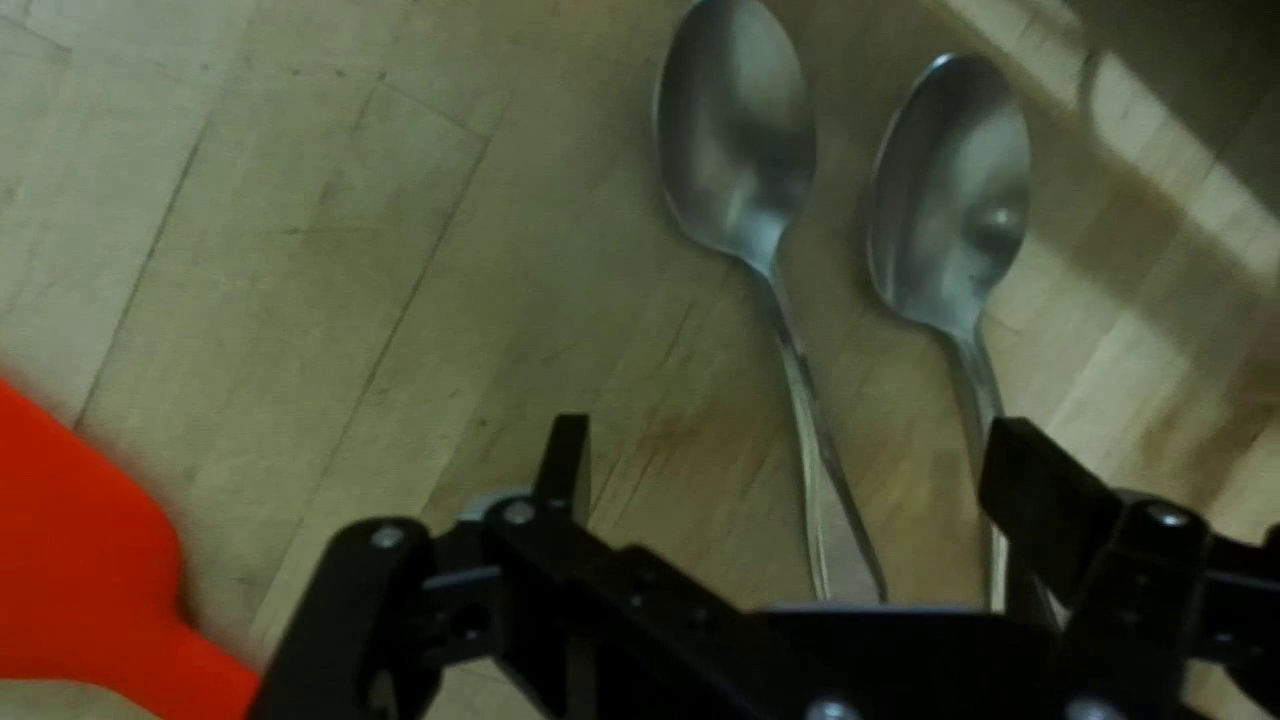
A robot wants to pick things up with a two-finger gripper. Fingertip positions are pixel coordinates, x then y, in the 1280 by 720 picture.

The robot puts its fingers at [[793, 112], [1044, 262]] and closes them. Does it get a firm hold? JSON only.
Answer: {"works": false, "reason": "blocked"}

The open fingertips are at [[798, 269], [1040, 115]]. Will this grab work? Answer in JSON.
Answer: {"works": true}

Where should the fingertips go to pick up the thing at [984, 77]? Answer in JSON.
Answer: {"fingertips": [[778, 233], [1072, 189]]}

